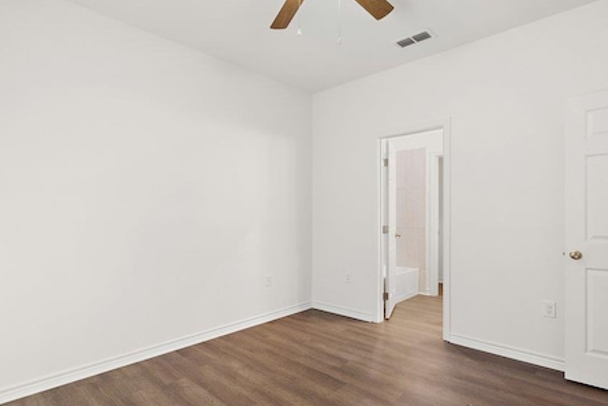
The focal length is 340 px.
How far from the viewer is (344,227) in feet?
13.7

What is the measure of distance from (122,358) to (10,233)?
127cm

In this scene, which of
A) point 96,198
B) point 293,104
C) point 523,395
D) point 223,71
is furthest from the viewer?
point 293,104

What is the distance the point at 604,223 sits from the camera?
2424mm

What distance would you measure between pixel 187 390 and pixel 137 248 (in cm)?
125

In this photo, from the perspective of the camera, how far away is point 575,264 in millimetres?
2519

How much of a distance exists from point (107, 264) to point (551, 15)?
4.09 meters

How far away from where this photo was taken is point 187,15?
9.21 feet

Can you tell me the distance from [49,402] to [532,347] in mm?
3637

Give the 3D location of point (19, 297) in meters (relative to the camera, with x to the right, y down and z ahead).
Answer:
(-1.96, 0.66, 2.33)

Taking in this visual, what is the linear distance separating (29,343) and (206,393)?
4.23 ft

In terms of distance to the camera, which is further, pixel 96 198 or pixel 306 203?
pixel 306 203

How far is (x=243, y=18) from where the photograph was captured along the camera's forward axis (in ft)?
9.29

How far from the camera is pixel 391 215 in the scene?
4.01m

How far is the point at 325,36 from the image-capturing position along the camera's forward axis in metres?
3.09

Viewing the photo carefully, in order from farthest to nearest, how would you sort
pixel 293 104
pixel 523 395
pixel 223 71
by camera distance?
pixel 293 104, pixel 223 71, pixel 523 395

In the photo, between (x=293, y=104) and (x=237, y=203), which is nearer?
(x=237, y=203)

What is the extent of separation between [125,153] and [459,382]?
10.5 ft

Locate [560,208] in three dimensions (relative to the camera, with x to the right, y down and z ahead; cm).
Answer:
(204, 5, 267)

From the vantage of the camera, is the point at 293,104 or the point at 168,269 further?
the point at 293,104

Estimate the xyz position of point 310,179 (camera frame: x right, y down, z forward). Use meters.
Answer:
(0.09, -0.30, 4.55)

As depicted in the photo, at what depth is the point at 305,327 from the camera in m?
3.67

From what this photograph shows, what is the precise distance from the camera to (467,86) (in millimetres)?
3202
